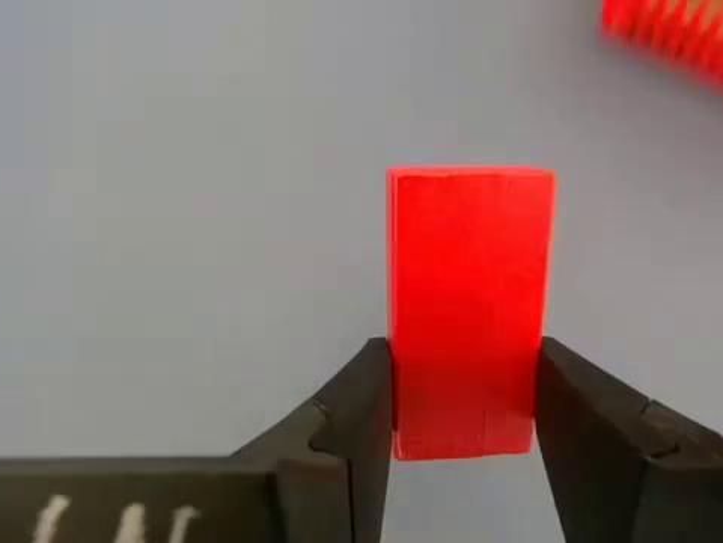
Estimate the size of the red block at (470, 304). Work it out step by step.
Physical span ≈ 6.0 cm
Edge pixels: (470, 168), (470, 456)
Span in the image = 456 - 168 = 288 px
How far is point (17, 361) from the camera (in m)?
0.17
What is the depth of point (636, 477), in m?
0.06
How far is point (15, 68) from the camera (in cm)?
21.1
